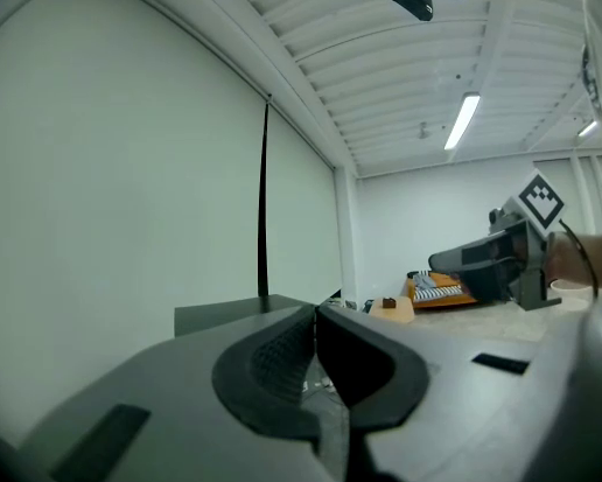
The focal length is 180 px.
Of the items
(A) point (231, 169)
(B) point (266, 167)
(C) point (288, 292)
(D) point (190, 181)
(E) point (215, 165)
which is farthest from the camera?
(C) point (288, 292)

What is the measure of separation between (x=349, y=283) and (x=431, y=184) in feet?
8.784

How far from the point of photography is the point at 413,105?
1622 millimetres

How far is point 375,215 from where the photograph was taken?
11.625ft

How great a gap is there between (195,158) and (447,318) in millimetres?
3507

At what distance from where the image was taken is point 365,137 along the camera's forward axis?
2.441 metres

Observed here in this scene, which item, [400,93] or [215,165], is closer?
[215,165]

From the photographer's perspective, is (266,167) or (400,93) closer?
(266,167)

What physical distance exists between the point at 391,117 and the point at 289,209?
200.6cm

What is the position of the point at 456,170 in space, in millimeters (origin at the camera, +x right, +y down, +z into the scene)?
(3279, -1403, 2722)

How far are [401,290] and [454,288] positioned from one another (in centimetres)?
103.9

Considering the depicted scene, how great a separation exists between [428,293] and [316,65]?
3562mm

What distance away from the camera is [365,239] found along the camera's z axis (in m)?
3.621

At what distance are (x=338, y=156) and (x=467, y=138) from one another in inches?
99.77

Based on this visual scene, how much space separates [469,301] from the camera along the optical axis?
2158mm

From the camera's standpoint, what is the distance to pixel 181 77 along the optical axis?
0.631 m

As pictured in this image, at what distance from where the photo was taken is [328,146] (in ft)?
7.264

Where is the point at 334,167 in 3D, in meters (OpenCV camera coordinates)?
(0.568, -1.270, 2.831)

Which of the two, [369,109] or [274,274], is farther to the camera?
[369,109]

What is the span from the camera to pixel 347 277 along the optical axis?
272.2 centimetres

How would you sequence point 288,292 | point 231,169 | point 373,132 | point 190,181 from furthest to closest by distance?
point 373,132 → point 288,292 → point 231,169 → point 190,181

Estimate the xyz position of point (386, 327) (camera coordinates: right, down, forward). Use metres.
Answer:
(0.041, 0.043, 0.077)

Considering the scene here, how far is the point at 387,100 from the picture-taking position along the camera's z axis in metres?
1.620
